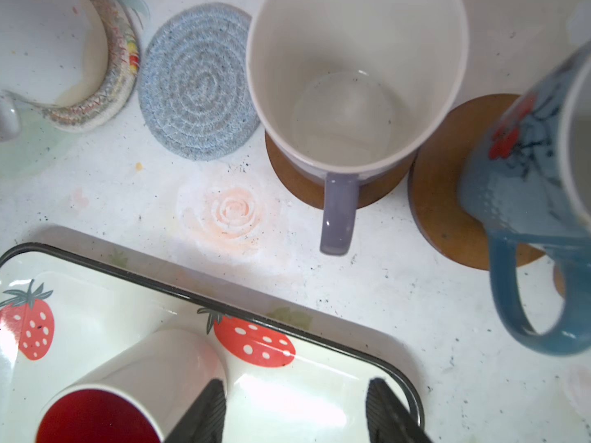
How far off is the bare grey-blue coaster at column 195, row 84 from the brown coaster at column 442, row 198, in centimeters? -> About 19.8 centimetres apart.
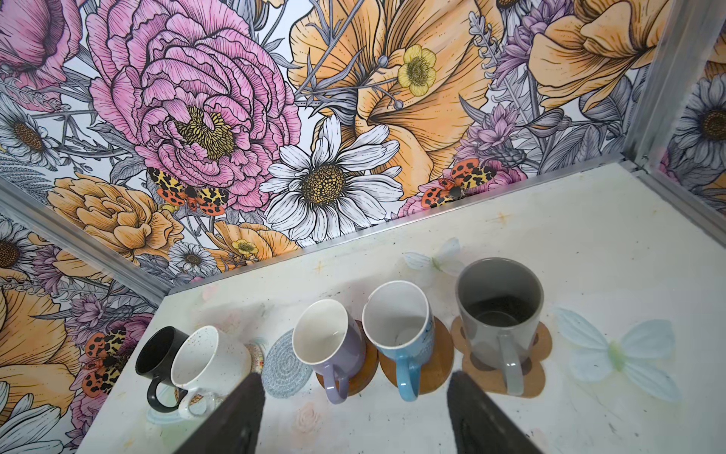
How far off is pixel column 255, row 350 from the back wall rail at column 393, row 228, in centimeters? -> About 36.1 centimetres apart.
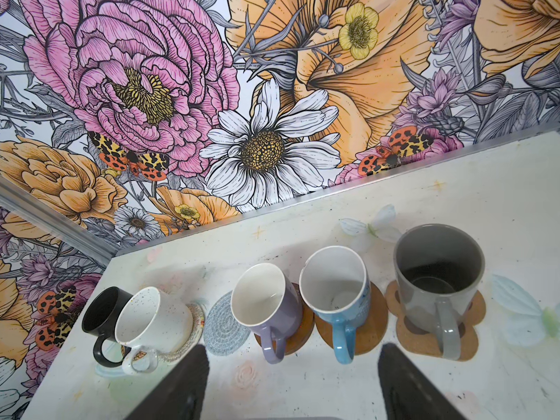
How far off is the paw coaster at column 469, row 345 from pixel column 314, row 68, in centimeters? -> About 42.9 centimetres apart.
